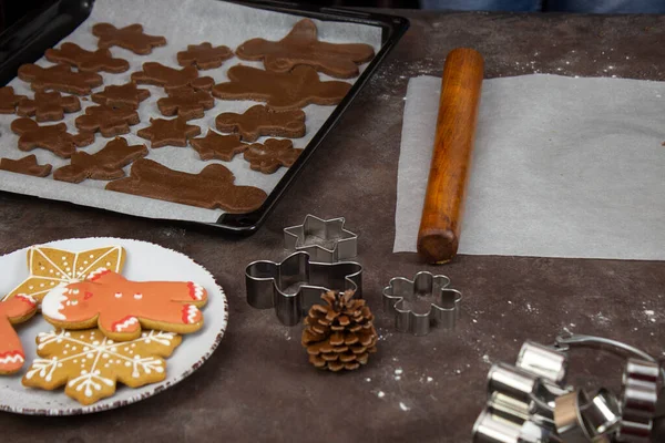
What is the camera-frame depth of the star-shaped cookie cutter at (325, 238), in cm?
116.1
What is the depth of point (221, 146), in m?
1.366
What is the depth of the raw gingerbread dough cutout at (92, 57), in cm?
165.0
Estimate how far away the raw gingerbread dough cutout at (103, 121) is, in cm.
143.6
